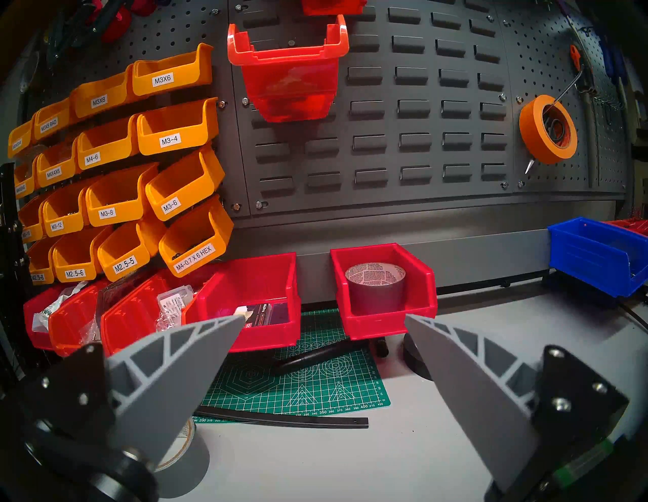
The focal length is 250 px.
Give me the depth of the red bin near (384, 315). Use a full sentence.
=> The red bin near (384, 315) has a depth from the camera of 26.3 centimeters.
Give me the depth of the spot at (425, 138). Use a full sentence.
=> The spot at (425, 138) has a depth from the camera of 36.5 centimeters.
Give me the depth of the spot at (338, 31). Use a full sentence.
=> The spot at (338, 31) has a depth from the camera of 19.1 centimeters.
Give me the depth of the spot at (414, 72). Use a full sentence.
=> The spot at (414, 72) has a depth from the camera of 33.7 centimeters.
